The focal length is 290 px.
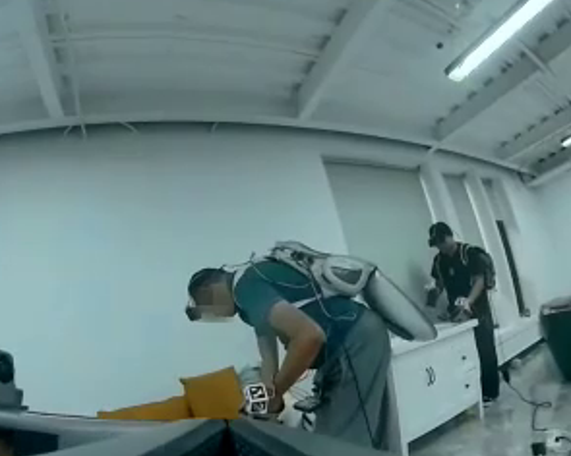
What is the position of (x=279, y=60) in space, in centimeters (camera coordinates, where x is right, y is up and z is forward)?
(-1.2, 124.2, 207.2)

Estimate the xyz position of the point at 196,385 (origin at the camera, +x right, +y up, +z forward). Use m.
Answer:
(-0.482, -0.881, 1.418)

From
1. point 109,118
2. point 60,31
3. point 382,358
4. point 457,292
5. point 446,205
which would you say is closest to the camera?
point 382,358

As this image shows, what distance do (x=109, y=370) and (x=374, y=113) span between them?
3.12 metres

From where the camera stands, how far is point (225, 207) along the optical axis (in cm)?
208.6

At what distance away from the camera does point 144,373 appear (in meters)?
1.46

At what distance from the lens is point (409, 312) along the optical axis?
1135mm

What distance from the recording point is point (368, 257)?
8.418 feet

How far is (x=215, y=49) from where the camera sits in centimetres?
183.6

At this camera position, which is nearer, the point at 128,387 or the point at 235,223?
the point at 128,387

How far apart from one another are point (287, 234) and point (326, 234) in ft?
1.11

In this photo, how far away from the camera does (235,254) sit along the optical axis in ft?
6.50

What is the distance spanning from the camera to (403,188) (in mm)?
3192

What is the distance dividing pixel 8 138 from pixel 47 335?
1.57 metres

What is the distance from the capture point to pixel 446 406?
5.558 feet

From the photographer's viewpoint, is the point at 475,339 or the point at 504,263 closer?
the point at 475,339

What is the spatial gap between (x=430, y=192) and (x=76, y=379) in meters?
3.78

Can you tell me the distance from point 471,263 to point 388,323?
1755 mm

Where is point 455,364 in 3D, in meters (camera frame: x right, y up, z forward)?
(1.256, -0.923, 1.845)

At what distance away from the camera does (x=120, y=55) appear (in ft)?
5.30

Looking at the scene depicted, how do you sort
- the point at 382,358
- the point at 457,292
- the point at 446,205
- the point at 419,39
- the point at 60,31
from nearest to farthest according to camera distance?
1. the point at 382,358
2. the point at 60,31
3. the point at 419,39
4. the point at 457,292
5. the point at 446,205

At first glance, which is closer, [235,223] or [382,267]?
[235,223]

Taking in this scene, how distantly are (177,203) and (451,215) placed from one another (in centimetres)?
290.8
